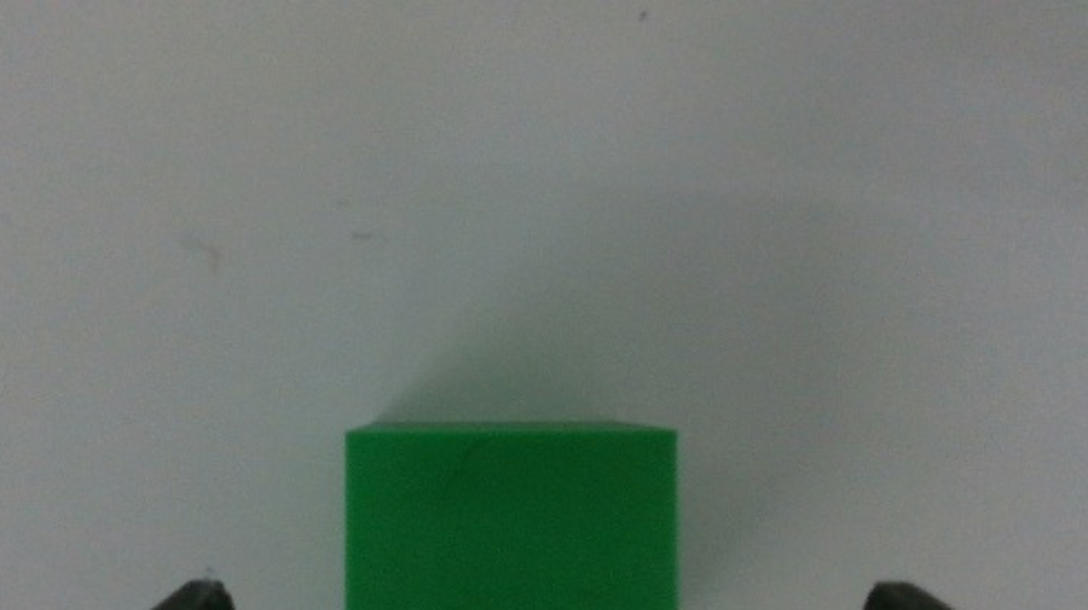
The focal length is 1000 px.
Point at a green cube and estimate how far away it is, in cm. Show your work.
Pixel: (514, 595)
Edge pixels: (346, 597), (677, 597)
Size in the image = 677 - 346 = 331 px
Physical size: about 4.9 cm
Depth = focal length * physical size / size in the image = 1000 * 4.9 / 331 = 14.8 cm
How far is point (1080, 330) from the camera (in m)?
0.20
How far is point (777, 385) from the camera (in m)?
0.20
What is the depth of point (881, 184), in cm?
19.9
